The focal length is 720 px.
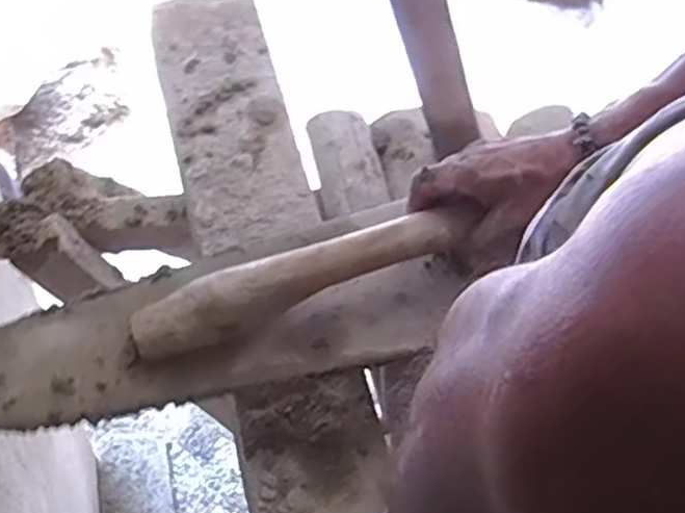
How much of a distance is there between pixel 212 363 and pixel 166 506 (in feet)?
7.09

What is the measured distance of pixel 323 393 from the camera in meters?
0.59

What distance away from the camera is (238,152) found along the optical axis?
2.253 feet

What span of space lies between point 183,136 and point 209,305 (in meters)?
0.23

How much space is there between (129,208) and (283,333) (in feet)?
0.84

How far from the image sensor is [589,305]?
155 mm

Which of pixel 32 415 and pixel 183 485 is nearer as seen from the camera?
pixel 32 415

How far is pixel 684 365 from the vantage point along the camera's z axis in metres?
0.14

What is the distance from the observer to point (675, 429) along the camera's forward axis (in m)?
0.14

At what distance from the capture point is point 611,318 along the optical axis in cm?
14.9

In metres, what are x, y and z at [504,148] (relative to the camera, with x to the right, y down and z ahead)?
(0.101, -0.068, 0.500)

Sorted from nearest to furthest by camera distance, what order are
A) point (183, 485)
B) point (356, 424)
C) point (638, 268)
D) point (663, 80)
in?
point (638, 268) → point (663, 80) → point (356, 424) → point (183, 485)

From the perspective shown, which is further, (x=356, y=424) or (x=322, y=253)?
(x=356, y=424)

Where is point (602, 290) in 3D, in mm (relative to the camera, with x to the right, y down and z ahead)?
(50, 7, 153)

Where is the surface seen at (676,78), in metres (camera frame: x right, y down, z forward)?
(0.177, -0.095, 0.440)

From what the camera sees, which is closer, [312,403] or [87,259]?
[312,403]

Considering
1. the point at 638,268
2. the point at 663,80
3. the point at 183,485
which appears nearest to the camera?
the point at 638,268

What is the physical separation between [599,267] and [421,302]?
41.3 centimetres

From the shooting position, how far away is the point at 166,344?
0.53 metres

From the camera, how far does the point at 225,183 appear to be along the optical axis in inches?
26.11

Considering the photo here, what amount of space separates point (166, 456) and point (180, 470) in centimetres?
7.3

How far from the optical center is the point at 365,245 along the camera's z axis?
1.727ft

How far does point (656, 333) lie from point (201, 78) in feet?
2.12
